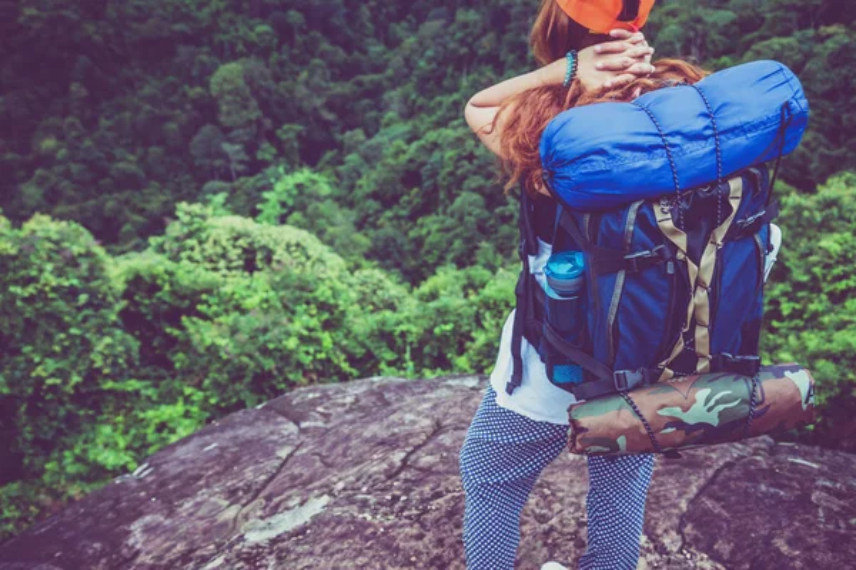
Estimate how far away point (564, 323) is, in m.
1.07
